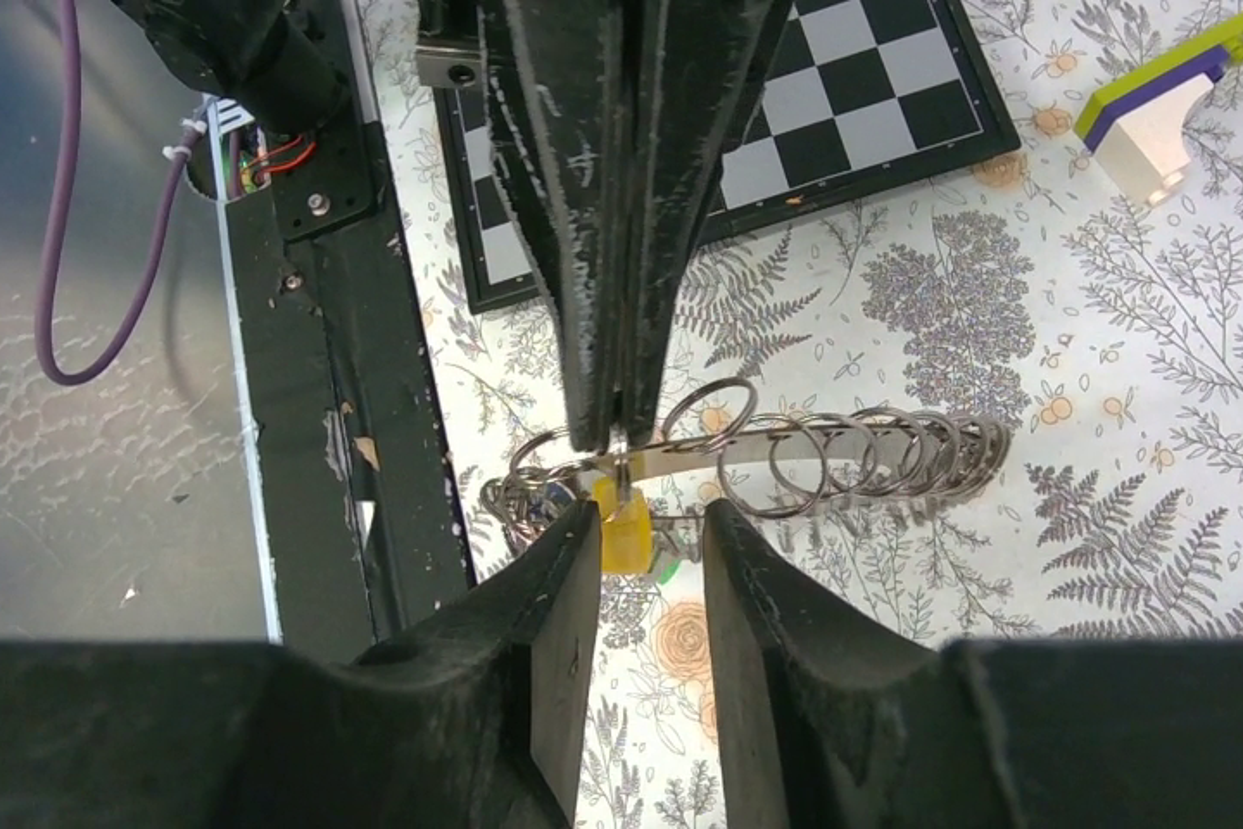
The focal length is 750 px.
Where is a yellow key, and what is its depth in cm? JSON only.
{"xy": [629, 562], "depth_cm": 17.2}
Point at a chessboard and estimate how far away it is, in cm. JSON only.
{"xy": [883, 113], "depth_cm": 41.2}
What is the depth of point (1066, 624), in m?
0.355
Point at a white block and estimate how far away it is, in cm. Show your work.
Location: (1143, 156)
Edges: (1137, 107), (1190, 159)
Apparent size = √((1190 − 1137)² + (159 − 107)²) = 74 px
Real size ≈ 3.7 cm
Depth = focal length × real size / apparent size = 750 × 3.7 / 74 = 37.5 cm
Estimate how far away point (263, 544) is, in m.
0.448
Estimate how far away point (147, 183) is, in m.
0.536
